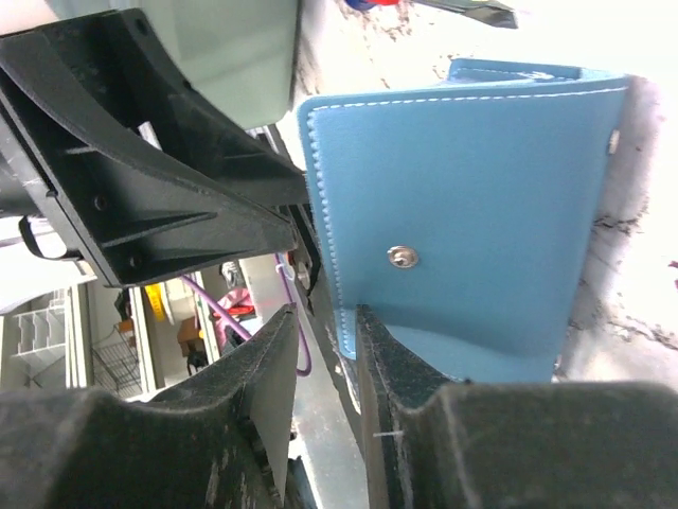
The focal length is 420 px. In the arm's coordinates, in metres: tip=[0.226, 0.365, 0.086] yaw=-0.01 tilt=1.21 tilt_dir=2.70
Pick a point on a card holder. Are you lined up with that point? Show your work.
Card holder: at (474, 172)
Going straight down, the gripper lands at: (334, 309)
Gap right in the picture: about 0.033 m
Gap up in the picture: about 0.055 m
Picture right, in the arm's axes = (cos(yaw), sin(yaw)) = (cos(-0.01), sin(-0.01)) = (1.000, -0.010)
Picture up, in the arm's axes = (-sin(yaw), cos(yaw)) = (0.010, 1.000)
Move = gap right * picture right + gap up * picture up = 0.033 * (1.000, -0.010) + 0.055 * (0.010, 1.000) = (0.034, 0.055) m
Target = tip + move = (0.226, 0.365) + (0.034, 0.055) = (0.260, 0.420) m
Distance to move = sqrt(0.034^2 + 0.055^2) = 0.065 m
Lined up (within 0.02 m)? 0.065 >= 0.02, so no
